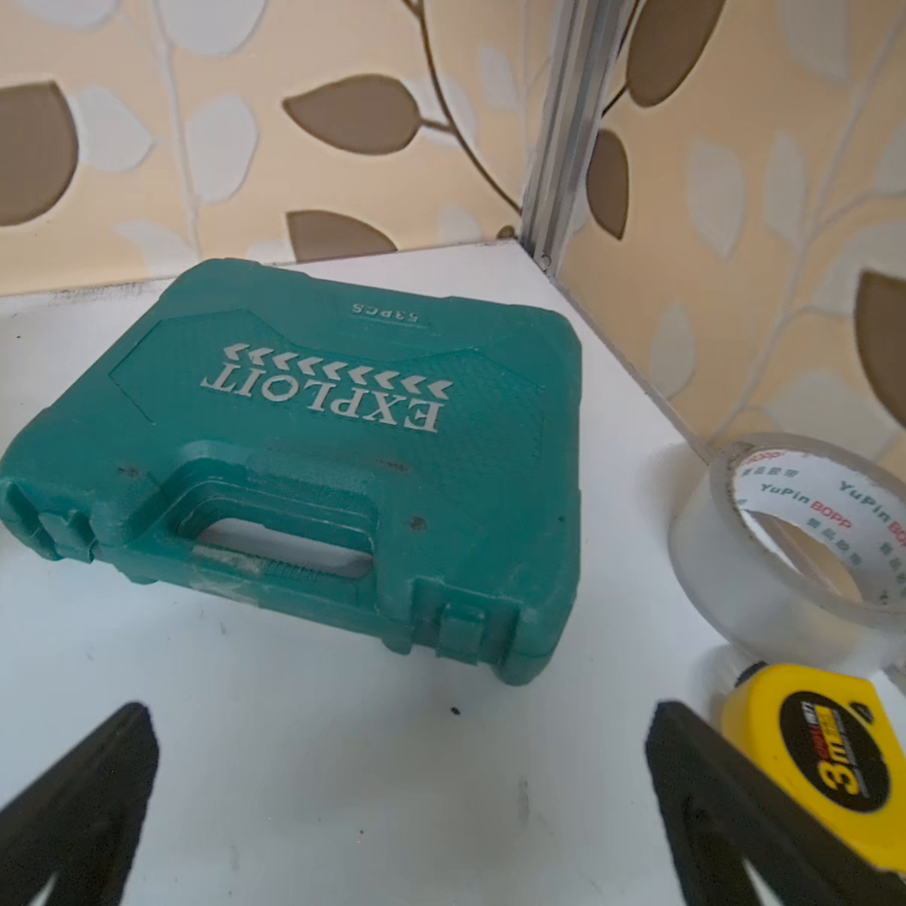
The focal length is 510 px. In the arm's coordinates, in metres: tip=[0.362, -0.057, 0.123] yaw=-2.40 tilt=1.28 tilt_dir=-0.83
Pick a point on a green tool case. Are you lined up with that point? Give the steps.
Green tool case: at (352, 417)
Spot straight below the gripper: (388, 866)
Gap right in the picture: about -0.019 m
Gap up in the picture: about 0.146 m
Picture right, in the arm's axes = (cos(yaw), sin(yaw)) = (cos(-2.40), sin(-2.40)) = (-0.737, -0.675)
Picture up, in the arm's axes = (-sin(yaw), cos(yaw)) = (0.675, -0.737)
Move = gap right * picture right + gap up * picture up = -0.019 * (-0.737, -0.675) + 0.146 * (0.675, -0.737) = (0.113, -0.095) m
Goal = tip + move = (0.362, -0.057) + (0.113, -0.095) = (0.475, -0.152) m
Length of the move = sqrt(0.113^2 + (-0.095)^2) = 0.148 m
Lined up (within 0.02 m)? 0.148 >= 0.02, so no
